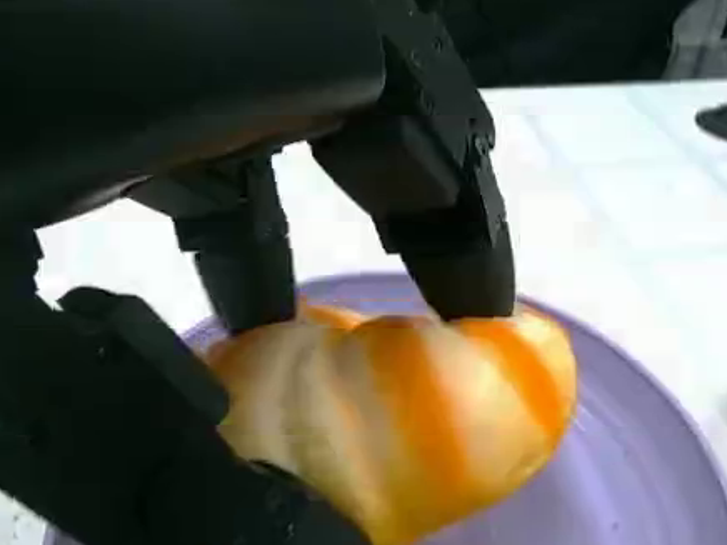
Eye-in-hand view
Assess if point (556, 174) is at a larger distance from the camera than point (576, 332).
yes
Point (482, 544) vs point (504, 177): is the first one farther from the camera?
no
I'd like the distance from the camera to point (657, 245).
0.328 meters
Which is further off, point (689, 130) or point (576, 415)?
point (689, 130)
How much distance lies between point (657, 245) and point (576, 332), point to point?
0.114 meters
